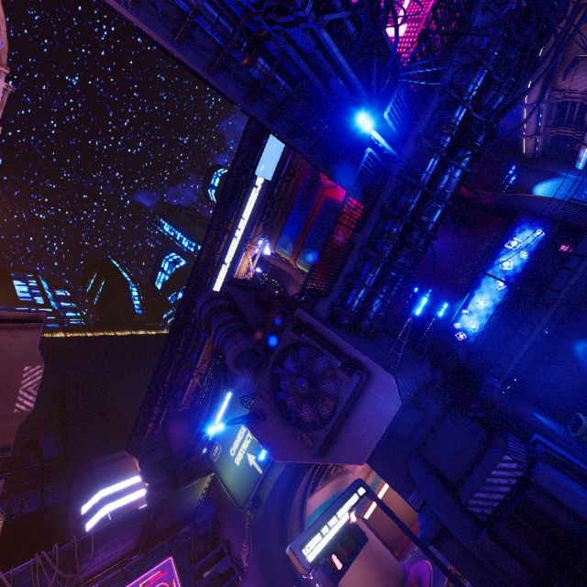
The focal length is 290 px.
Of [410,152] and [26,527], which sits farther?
[26,527]

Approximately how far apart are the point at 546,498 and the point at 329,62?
59.4ft

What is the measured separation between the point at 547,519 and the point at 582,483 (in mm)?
2018

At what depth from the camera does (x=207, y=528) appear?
75.9ft

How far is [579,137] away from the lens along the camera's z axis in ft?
81.8

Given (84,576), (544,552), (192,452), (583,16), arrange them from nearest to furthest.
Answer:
(544,552), (583,16), (84,576), (192,452)

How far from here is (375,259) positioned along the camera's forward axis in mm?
13484

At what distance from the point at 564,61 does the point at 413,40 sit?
10804 mm

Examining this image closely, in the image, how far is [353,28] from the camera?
32.9ft

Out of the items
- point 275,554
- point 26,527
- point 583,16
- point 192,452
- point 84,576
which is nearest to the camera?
point 583,16

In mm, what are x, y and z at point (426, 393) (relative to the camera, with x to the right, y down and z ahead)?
(6100, 4580, 13508)

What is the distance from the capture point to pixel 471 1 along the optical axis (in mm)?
10969

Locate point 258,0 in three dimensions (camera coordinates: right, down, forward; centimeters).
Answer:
(-109, -903, 905)

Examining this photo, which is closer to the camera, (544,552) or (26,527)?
(544,552)

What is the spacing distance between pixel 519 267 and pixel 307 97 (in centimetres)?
2273

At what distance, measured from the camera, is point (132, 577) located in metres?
17.9

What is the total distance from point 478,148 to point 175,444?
33749 millimetres

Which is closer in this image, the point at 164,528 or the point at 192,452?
the point at 164,528

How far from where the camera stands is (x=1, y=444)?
6996 millimetres

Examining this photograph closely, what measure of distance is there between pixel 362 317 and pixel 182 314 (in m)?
43.6

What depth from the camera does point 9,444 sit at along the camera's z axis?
7.12 metres

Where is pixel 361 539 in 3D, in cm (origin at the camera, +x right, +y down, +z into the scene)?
(248, 893, 1064)

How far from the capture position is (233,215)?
47625 millimetres
